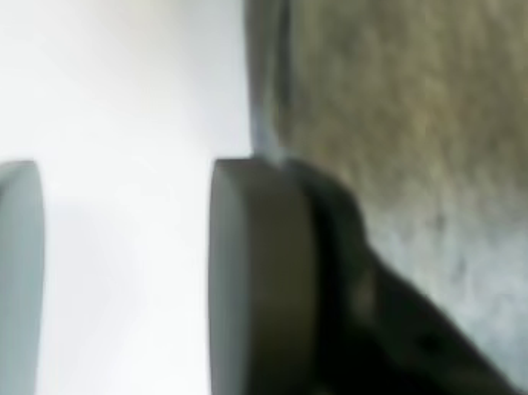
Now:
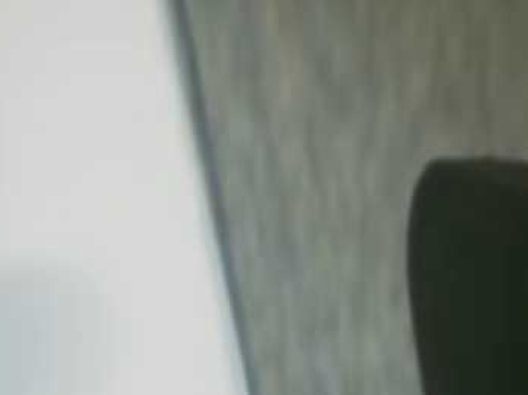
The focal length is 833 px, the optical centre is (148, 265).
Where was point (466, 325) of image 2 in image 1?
on the gripper
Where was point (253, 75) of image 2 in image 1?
out of view
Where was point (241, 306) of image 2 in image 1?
out of view
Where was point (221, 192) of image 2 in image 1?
out of view
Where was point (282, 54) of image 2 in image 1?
out of view
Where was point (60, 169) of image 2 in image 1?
out of view
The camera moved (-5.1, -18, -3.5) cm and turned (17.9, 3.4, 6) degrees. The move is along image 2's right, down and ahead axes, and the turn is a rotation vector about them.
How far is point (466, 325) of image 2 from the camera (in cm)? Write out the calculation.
Same point in image 1: it moves with the camera, so can't triangulate
Depth by eye ≈ 8.8 cm
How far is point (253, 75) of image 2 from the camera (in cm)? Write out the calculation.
Same point in image 1: out of view, so can't triangulate
Depth by eye ≈ 19.2 cm
